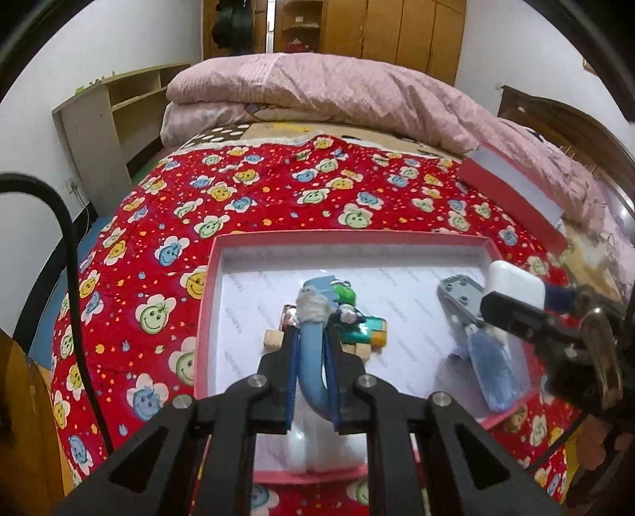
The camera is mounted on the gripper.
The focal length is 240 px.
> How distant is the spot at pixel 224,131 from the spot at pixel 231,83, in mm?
About 151 millimetres
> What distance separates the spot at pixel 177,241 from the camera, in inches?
About 8.9 inches
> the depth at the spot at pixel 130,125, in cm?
About 106.3 centimetres
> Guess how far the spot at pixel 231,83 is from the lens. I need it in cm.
About 47.7 centimetres
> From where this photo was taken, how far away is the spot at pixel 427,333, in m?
About 0.183 metres
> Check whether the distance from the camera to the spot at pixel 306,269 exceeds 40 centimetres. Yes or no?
No
